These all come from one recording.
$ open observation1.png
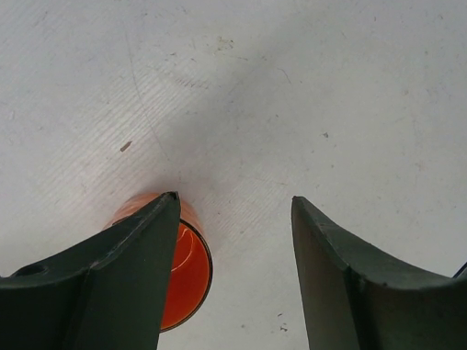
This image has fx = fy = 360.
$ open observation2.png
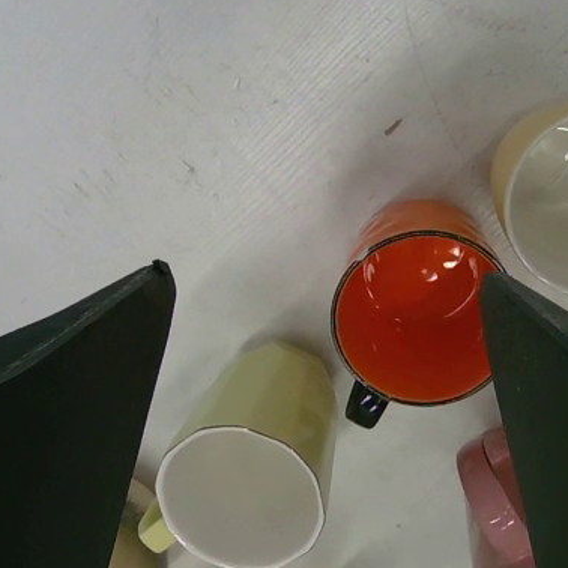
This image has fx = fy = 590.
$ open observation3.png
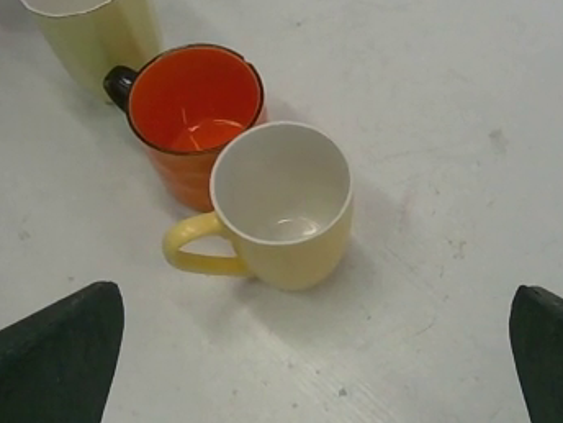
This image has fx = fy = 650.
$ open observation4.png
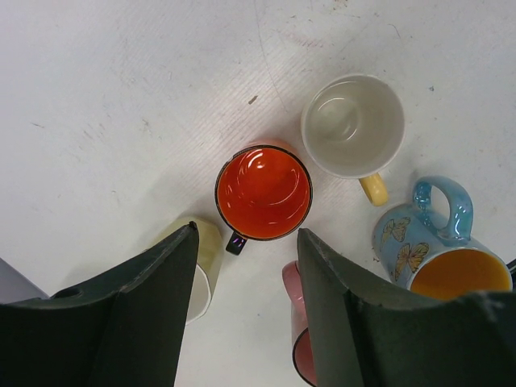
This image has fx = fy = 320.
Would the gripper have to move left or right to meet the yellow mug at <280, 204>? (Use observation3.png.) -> Left.
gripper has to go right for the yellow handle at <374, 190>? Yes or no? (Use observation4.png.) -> Yes.
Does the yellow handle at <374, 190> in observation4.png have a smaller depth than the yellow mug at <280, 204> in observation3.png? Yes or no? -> Yes.
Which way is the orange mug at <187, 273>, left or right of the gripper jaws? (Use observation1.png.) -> Left.
